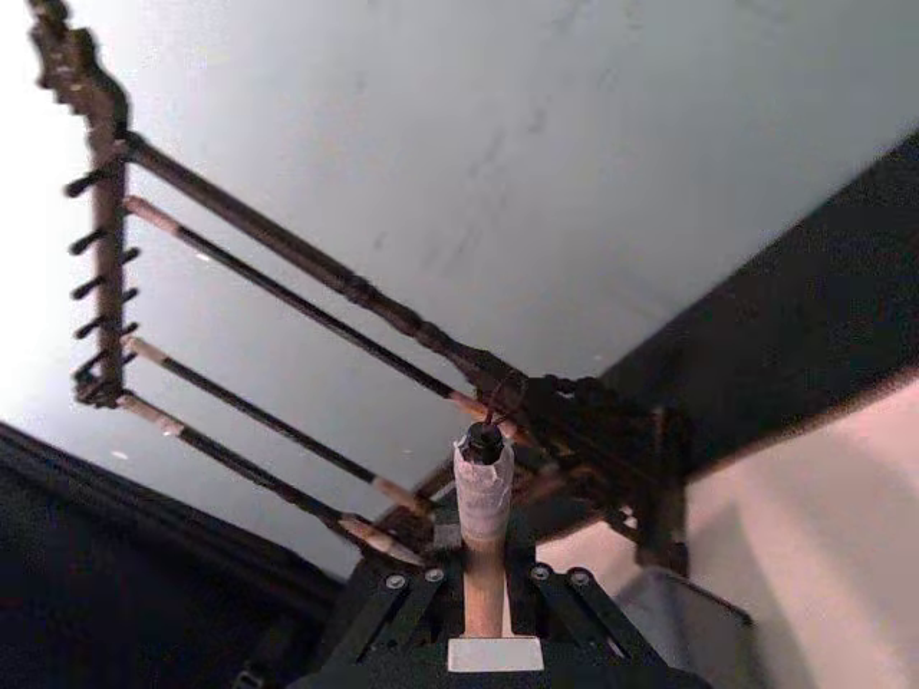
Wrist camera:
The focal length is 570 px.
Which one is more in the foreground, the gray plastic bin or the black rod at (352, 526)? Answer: the gray plastic bin
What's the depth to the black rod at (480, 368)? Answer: 10.9 inches
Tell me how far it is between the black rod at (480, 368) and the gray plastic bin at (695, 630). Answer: 5.5 inches
